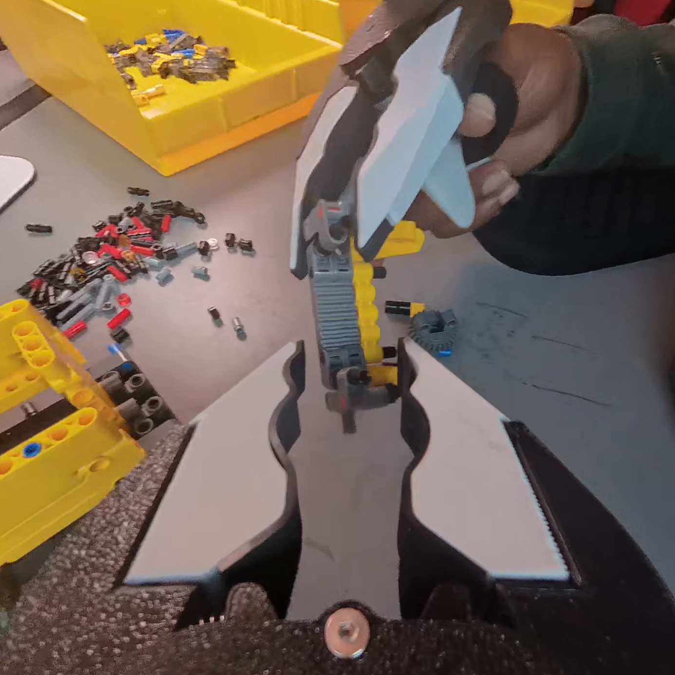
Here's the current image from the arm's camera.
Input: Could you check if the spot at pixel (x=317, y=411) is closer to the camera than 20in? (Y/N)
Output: Y
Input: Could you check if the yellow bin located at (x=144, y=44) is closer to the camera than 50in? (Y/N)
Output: Y
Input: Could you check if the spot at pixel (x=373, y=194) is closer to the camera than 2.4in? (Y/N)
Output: N
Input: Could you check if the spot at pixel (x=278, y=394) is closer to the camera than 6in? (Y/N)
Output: Y
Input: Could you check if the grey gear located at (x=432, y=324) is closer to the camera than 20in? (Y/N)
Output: Y
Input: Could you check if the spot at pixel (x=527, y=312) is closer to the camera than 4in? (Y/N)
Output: N
